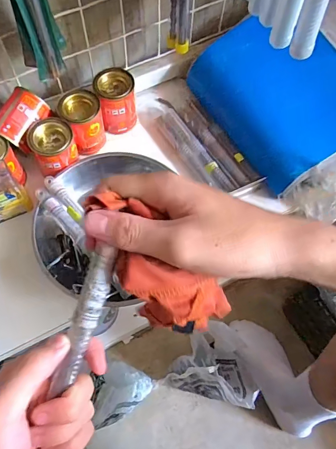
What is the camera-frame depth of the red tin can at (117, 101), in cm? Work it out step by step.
Edges: (107, 68), (126, 132)
True span parallel to the image plane ~ 9.3 cm
Span in pixels = sqrt((126 - 107)**2 + (132 - 68)**2) = 67 px
Focal length ~ 350 px
Distance from the camera = focal length * true span / span in pixels = 350 * 9.3 / 67 = 48.6 cm
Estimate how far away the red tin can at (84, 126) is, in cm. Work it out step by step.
Edges: (68, 92), (99, 150)
True span parallel to the image plane ~ 9.0 cm
Span in pixels = sqrt((99 - 68)**2 + (150 - 92)**2) = 66 px
Distance from the camera = focal length * true span / span in pixels = 350 * 9.0 / 66 = 47.7 cm
